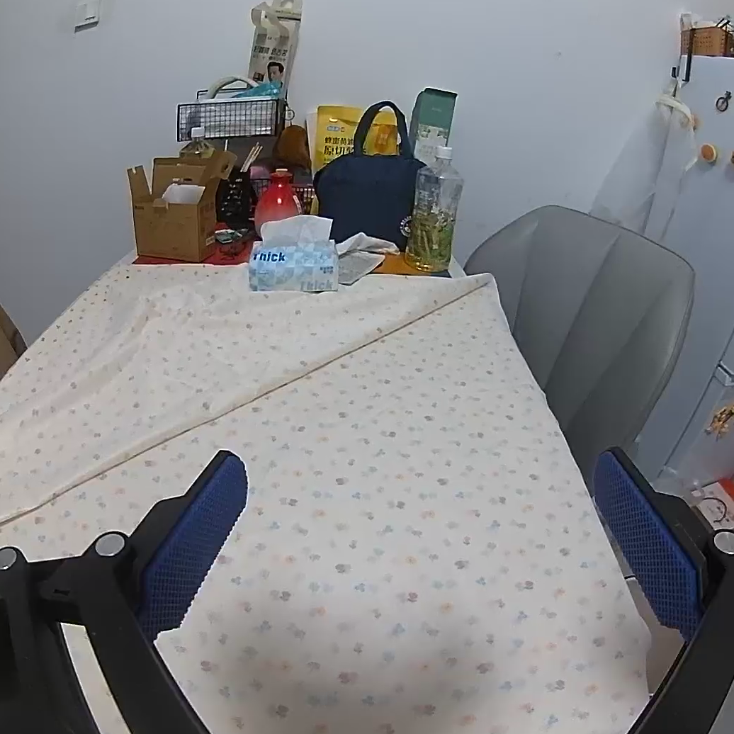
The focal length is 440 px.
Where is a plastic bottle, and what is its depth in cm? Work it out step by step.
Location: (433, 217)
Endpoints: (412, 212), (455, 219)
Span in pixels = sqrt((455 - 412)^2 + (219 - 212)^2) = 44 px
Physical span: about 8.0 cm
Distance = focal length * physical span / span in pixels = 440 * 8.0 / 44 = 80.0 cm
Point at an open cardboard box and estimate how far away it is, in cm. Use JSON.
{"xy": [174, 216], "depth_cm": 67.0}
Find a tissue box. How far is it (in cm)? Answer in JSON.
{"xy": [295, 263], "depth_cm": 62.0}
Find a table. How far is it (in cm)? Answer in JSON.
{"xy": [346, 444], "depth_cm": 39.4}
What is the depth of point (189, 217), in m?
0.67
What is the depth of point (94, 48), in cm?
77.5
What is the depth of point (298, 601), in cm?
24.9
